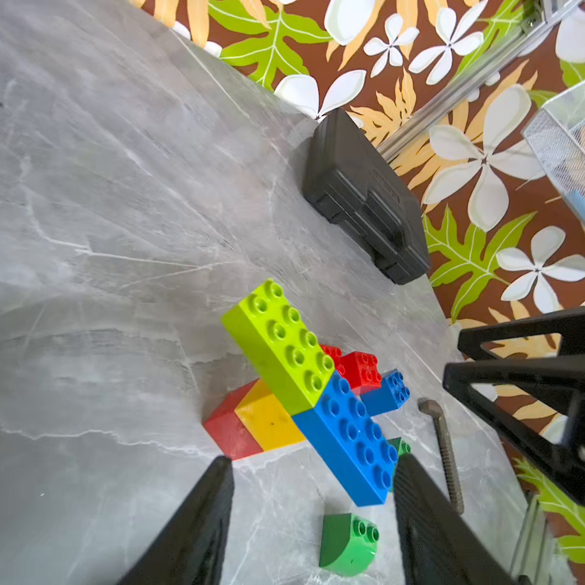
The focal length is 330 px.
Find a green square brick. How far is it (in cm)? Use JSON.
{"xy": [265, 325], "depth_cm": 16.6}
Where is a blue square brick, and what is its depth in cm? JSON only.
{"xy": [340, 429], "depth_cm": 17.5}
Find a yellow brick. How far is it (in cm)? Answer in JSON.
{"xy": [268, 423], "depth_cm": 19.3}
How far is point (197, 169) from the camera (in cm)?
32.2
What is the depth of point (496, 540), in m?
0.44
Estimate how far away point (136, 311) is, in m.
0.22
